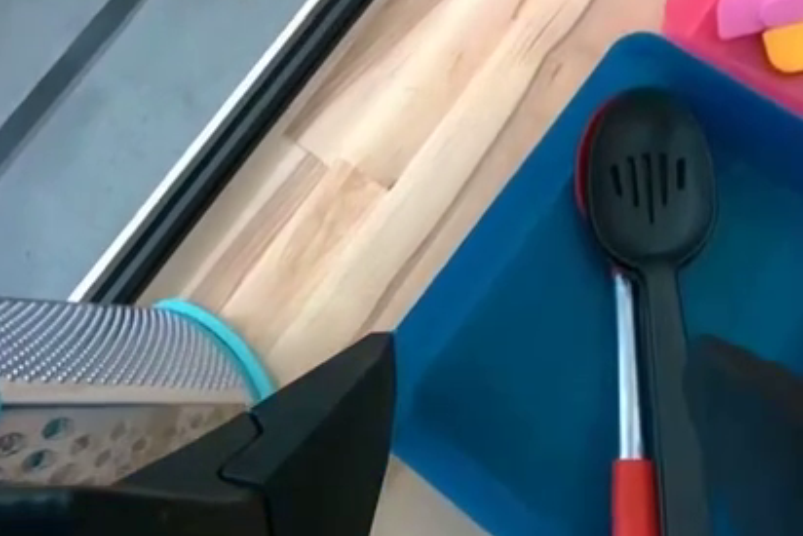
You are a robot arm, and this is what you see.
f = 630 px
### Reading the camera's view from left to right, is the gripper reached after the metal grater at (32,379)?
yes

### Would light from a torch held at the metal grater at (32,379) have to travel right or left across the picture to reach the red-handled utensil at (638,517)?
right

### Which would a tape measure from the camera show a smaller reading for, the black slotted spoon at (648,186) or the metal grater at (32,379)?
the metal grater

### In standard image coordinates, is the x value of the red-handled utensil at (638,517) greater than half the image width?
yes

